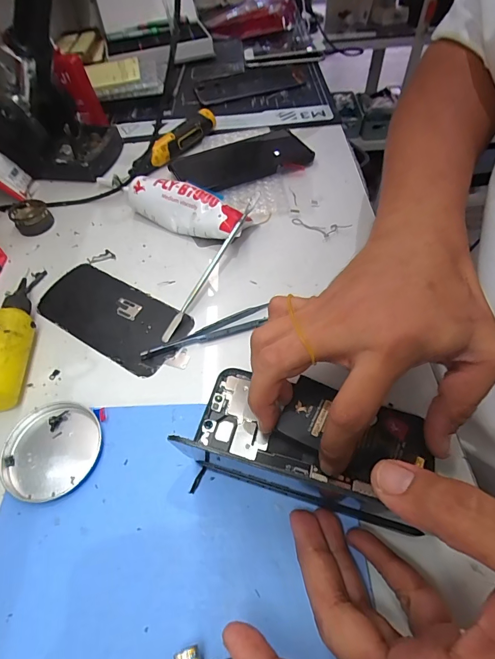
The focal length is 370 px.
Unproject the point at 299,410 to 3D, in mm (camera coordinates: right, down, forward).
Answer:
(34, 54, 248)

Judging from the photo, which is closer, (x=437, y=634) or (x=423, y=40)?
(x=437, y=634)

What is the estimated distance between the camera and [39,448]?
25.0 centimetres

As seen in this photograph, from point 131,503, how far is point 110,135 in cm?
46.0

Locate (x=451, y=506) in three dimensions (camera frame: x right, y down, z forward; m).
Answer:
(0.073, 0.064, 0.137)

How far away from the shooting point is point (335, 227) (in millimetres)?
370

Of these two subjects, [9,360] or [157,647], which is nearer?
[157,647]

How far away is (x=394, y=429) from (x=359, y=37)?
5.157ft

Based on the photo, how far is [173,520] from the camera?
0.23 m

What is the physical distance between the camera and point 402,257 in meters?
0.23

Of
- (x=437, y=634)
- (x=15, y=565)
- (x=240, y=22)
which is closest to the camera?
(x=437, y=634)

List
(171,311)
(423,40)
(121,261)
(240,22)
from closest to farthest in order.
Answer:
(171,311) < (121,261) < (240,22) < (423,40)

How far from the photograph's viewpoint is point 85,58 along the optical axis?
0.62 m

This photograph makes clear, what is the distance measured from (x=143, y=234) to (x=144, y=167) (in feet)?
0.38

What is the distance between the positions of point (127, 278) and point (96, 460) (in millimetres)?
173

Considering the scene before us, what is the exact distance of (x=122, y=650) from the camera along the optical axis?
0.630 feet

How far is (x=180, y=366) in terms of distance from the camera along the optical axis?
29.3 centimetres

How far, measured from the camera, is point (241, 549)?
0.705ft

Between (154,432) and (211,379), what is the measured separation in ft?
0.19

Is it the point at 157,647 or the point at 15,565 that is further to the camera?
the point at 15,565

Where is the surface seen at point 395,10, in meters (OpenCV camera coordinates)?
(0.504, -1.091, 1.231)

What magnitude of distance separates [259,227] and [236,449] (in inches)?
9.09

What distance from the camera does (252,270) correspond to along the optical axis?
1.146 feet
